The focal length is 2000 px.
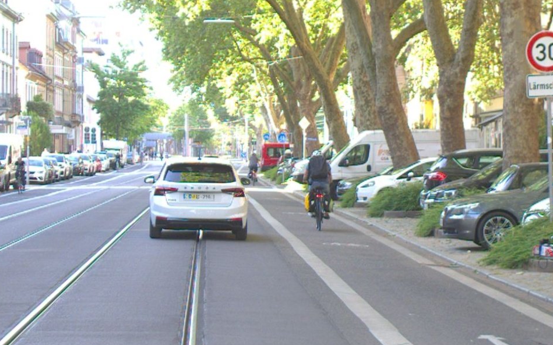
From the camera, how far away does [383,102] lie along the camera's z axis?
7173cm

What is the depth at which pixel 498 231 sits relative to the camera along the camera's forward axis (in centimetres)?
3260

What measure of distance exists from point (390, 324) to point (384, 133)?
5031 cm

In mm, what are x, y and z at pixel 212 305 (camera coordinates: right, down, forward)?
(-617, 1275, 19264)

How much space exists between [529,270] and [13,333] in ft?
38.8

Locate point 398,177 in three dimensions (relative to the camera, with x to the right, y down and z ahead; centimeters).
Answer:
(343, 14, 5630)

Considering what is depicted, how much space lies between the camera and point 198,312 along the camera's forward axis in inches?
734

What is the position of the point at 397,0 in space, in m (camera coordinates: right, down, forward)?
(3.61, -5.08, 59.52)

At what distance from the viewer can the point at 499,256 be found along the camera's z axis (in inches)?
1134

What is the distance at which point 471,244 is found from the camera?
3360 cm

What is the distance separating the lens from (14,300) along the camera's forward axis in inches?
777

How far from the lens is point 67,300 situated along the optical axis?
20.0 m

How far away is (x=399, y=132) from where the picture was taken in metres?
68.1

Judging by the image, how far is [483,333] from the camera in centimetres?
1759
